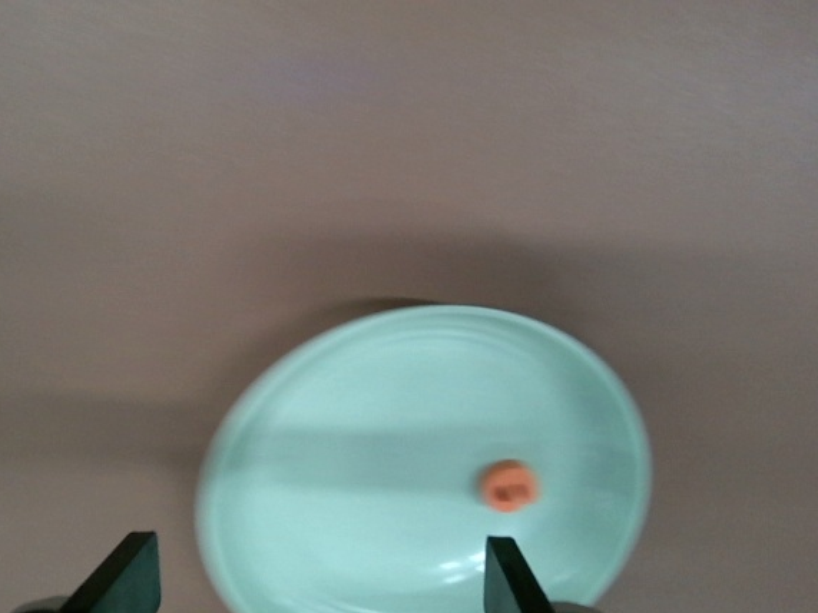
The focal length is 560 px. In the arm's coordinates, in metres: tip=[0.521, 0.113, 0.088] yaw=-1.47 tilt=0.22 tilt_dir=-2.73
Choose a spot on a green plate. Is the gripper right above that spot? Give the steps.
Green plate: pixel (374, 473)
Going straight down, the gripper lands at: (322, 417)
Gap right in the picture: about 0.023 m
Gap up in the picture: about -0.031 m
Picture right, in the arm's axes = (cos(yaw), sin(yaw)) = (cos(-1.47), sin(-1.47)) = (0.101, -0.995)
Picture up, in the arm's axes = (-sin(yaw), cos(yaw)) = (0.995, 0.101)
Move = gap right * picture right + gap up * picture up = 0.023 * (0.101, -0.995) + (-0.031) * (0.995, 0.101) = (-0.029, -0.026) m
Target = tip + move = (0.521, 0.113) + (-0.029, -0.026) = (0.492, 0.087) m
Distance to move = sqrt((-0.029)^2 + (-0.026)^2) = 0.039 m
Lined up (within 0.02 m)? 0.039 >= 0.02, so no
